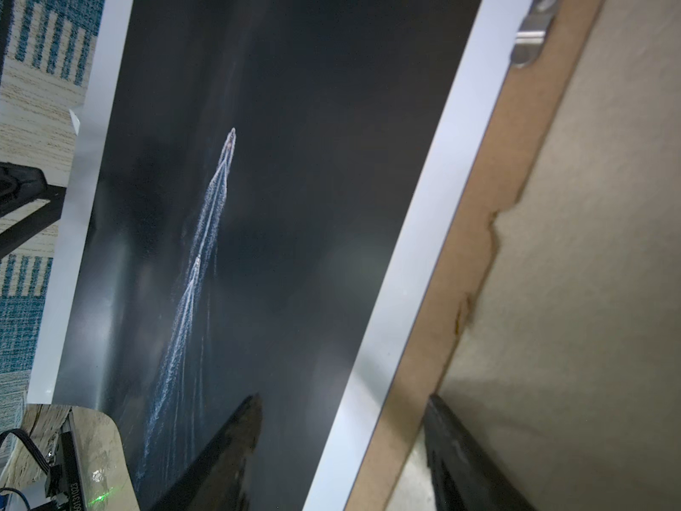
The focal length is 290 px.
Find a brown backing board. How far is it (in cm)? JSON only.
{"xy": [533, 89], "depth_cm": 8.7}
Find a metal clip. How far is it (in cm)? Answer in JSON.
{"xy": [530, 39], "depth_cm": 8.8}
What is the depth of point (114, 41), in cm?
21.1
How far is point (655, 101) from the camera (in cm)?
7.2
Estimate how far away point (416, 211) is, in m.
0.106
